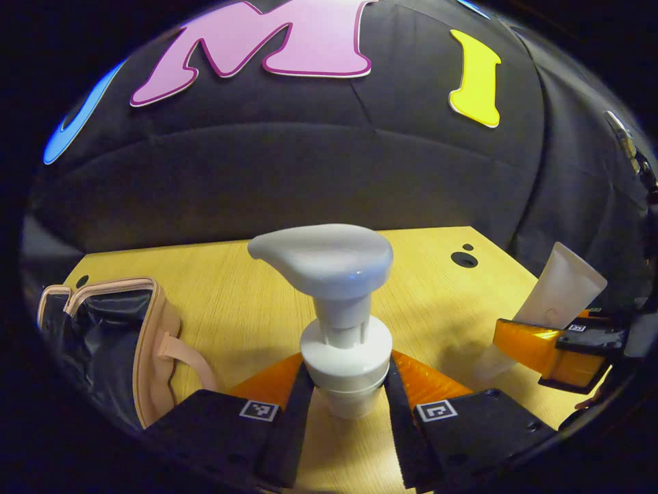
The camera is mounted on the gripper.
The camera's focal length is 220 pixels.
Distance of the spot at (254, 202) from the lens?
about 35.0 centimetres
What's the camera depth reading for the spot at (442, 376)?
about 8.8 centimetres
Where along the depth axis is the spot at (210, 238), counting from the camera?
about 40.0 centimetres
